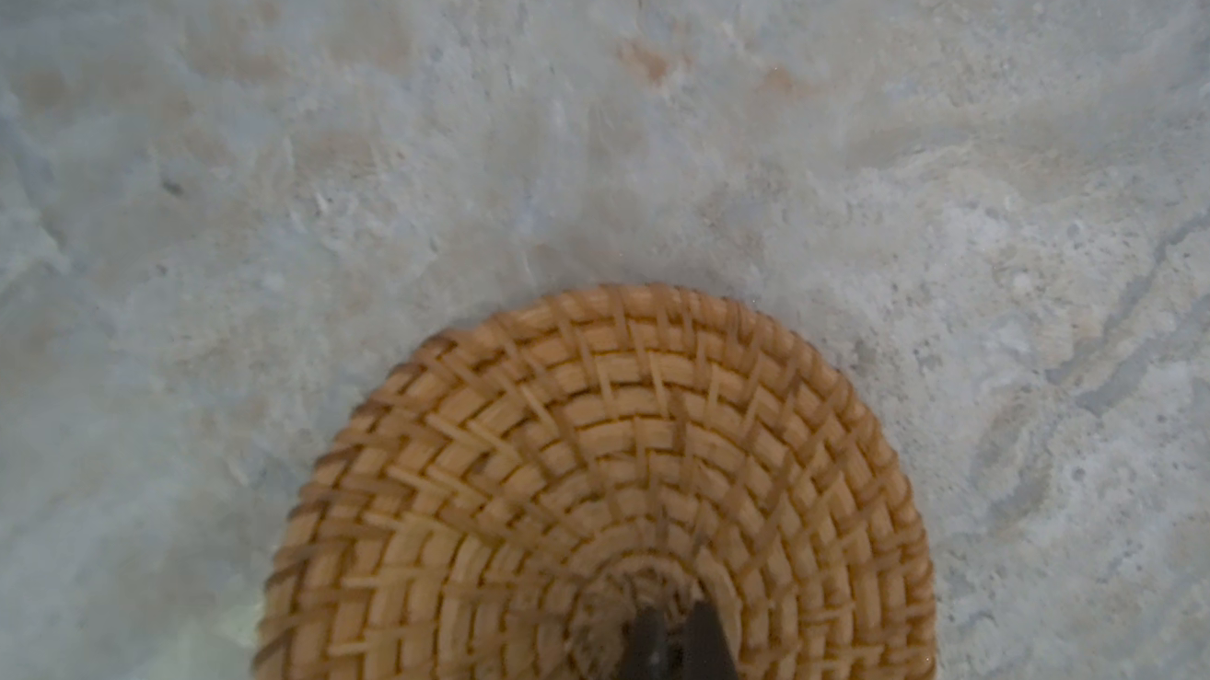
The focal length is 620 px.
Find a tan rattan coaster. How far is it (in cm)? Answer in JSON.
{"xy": [614, 451], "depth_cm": 9.7}
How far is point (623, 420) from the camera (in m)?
0.097
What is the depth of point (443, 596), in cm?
9.0
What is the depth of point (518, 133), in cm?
10.6
